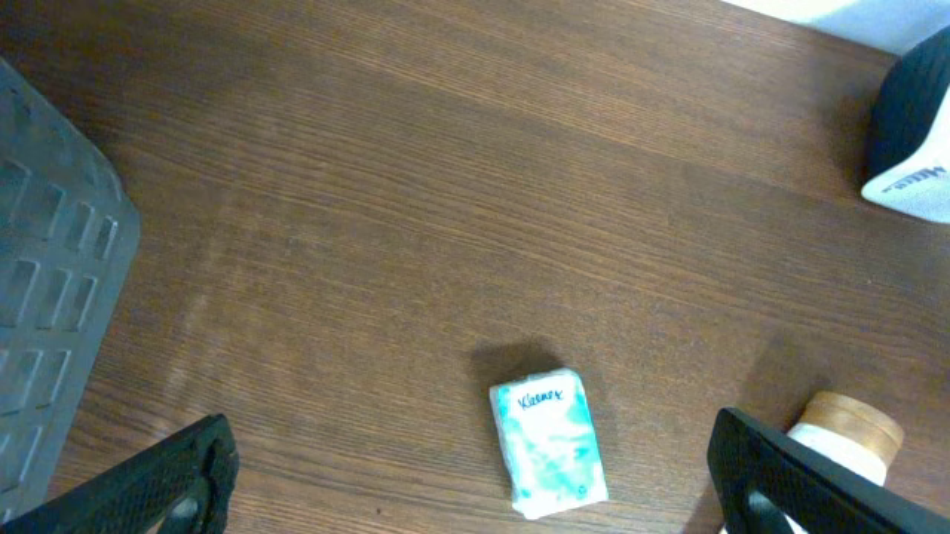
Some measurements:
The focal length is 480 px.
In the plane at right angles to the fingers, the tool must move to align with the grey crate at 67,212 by 7.2 inches left and 0.0 inches up.
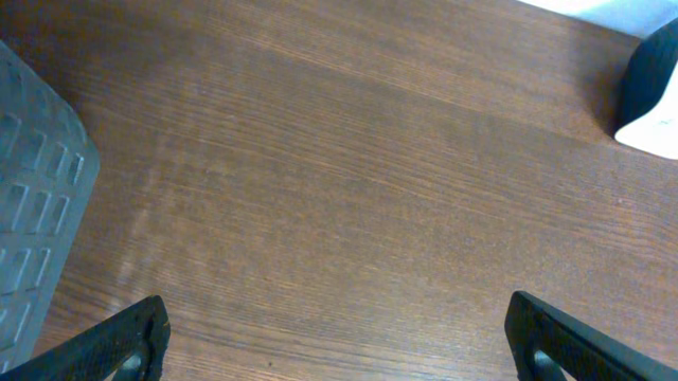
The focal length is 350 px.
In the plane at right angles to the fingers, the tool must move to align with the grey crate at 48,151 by 7.2 inches left and 0.0 inches up.
